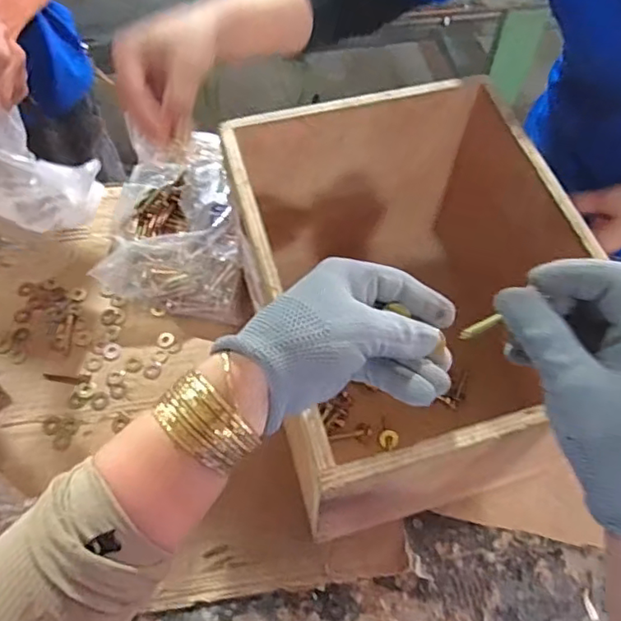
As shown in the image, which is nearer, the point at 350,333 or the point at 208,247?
the point at 350,333

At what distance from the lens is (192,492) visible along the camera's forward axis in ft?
0.964

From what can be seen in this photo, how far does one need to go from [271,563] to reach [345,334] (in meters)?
0.349

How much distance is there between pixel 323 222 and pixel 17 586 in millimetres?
476

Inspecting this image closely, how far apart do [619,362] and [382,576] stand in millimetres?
374

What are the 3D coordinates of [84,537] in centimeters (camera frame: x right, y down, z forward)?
(-10.4, 10.4, 27.2)

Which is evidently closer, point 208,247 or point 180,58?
point 180,58

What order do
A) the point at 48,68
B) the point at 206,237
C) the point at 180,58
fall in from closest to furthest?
the point at 180,58 → the point at 206,237 → the point at 48,68

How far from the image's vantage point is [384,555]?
1.836 ft

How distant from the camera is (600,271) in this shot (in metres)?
0.265

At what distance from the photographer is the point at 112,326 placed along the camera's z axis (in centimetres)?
68.0

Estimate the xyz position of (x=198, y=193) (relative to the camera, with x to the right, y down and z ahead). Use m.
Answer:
(-0.139, -0.147, 0.714)

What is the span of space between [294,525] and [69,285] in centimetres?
38.9

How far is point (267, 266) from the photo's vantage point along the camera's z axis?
432 millimetres

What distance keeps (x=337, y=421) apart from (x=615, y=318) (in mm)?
367

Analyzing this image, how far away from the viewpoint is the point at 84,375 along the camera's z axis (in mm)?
645

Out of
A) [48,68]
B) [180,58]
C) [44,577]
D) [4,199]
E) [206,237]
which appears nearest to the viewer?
[44,577]

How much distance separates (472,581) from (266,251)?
373 millimetres

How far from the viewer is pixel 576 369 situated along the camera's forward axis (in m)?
0.269

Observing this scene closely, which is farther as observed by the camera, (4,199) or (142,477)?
(4,199)

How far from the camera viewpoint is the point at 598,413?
26.5cm

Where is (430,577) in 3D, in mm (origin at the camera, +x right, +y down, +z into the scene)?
(114, 253, 553)

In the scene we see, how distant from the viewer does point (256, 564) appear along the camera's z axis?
21.90 inches
